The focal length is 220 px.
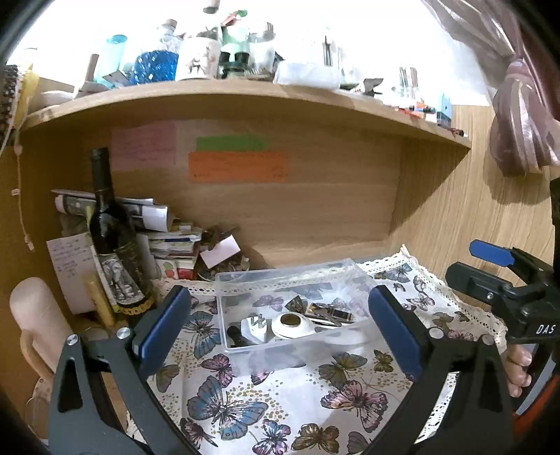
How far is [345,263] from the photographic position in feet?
1.328

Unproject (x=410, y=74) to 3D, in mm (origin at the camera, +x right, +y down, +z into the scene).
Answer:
(310, -363, 346)

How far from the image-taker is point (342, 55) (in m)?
0.333

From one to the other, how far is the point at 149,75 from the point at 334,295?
1.564 ft

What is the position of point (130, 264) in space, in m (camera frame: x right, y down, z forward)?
(-0.204, 0.052, 0.237)

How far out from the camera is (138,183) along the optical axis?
0.363m

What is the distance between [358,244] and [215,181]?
1.322ft

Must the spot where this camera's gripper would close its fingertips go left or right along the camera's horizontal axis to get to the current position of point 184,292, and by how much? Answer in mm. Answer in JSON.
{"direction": "left", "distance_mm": 48}

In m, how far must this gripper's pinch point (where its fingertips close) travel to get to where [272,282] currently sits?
0.288

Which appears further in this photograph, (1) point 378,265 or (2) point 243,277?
(1) point 378,265

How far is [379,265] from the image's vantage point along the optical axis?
0.496m

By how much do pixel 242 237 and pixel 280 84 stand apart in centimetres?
34.1

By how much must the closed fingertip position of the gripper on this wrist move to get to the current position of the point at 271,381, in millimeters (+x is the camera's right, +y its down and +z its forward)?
(-12, 168, 98)

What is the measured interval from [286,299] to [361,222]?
28.8 cm

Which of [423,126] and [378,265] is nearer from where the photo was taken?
[423,126]

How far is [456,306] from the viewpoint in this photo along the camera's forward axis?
329mm

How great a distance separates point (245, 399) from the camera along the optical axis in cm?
20.1

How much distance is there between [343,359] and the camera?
0.262 m

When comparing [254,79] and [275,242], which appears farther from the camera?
[275,242]

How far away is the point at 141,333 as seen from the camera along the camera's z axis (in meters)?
0.063

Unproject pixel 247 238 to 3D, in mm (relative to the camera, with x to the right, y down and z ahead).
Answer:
(-73, 27, 472)

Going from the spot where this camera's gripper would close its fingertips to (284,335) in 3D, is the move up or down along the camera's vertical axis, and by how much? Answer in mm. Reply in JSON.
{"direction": "down", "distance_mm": 123}

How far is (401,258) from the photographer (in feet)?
1.644

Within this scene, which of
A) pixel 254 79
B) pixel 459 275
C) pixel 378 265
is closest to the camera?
pixel 459 275

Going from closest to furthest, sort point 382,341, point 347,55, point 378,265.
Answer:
point 382,341 < point 347,55 < point 378,265

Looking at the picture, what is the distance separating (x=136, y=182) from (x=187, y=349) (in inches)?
12.90

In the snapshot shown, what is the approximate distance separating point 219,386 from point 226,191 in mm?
348
